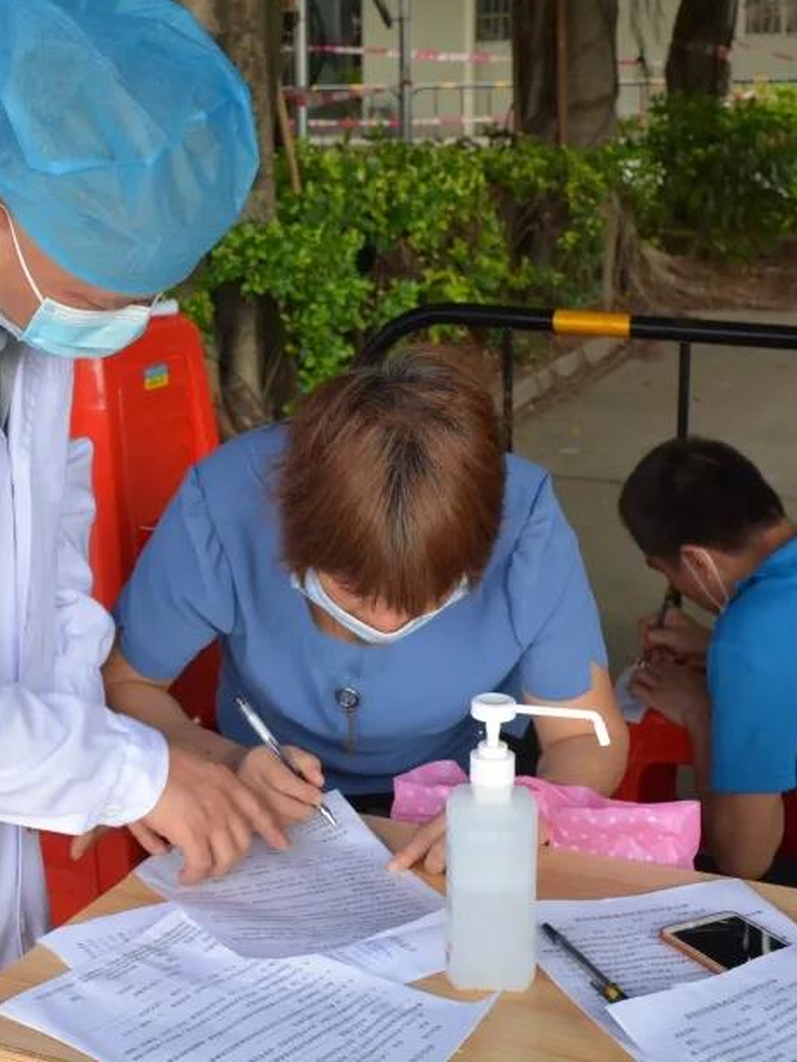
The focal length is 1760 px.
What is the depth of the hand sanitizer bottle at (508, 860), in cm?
161.6
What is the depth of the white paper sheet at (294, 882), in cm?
183.8
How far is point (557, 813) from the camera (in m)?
2.043
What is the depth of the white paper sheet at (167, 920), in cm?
172.4
